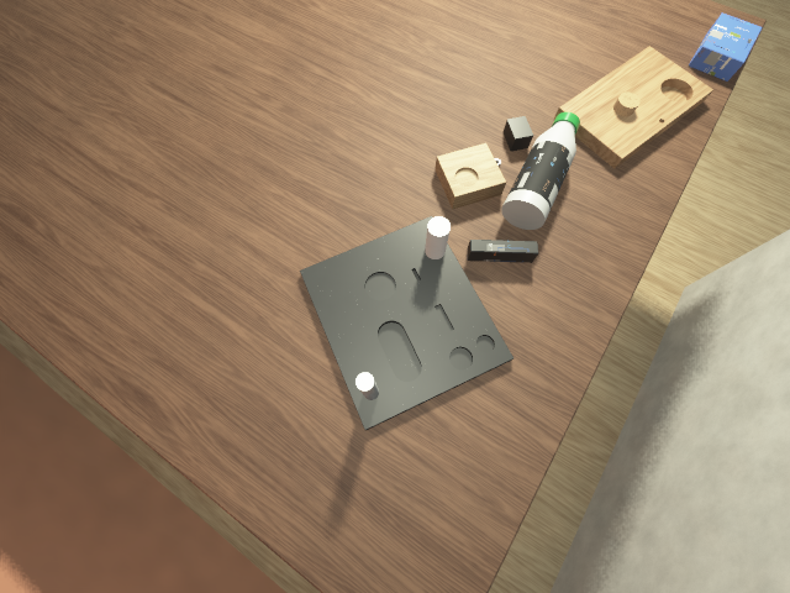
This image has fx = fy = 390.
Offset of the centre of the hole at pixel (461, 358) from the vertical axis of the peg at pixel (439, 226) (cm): 12.4
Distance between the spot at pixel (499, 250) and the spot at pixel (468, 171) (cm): 10.9
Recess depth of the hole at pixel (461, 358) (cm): 0.5
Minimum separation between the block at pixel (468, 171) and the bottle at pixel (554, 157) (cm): 0.8
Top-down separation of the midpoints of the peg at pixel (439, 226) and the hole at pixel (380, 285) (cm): 7.4
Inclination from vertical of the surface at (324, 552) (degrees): 90
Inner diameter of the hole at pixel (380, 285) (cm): 3.4
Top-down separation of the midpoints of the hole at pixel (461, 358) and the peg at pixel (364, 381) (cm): 9.6
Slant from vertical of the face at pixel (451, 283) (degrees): 90
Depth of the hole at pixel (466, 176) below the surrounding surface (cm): 0.4
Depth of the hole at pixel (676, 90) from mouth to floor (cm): 1.2
